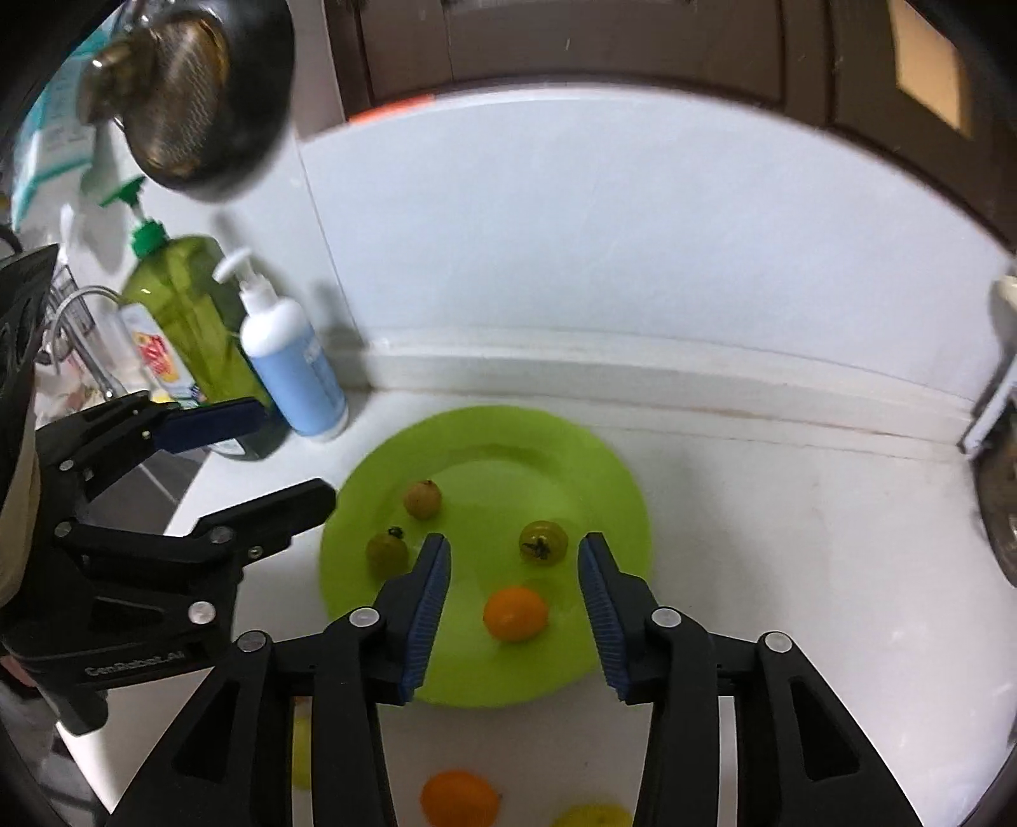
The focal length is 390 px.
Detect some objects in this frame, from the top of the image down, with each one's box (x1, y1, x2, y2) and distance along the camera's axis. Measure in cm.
1. blue white pump bottle: [214, 248, 348, 441]; 24.7 cm
2. green plate: [320, 406, 651, 707]; 28.9 cm
3. yellow fruit: [403, 480, 442, 520]; 25.6 cm
4. yellow fruit: [519, 520, 568, 565]; 22.3 cm
5. yellow fruit: [366, 527, 409, 580]; 22.9 cm
6. orange fruit: [483, 587, 549, 643]; 19.3 cm

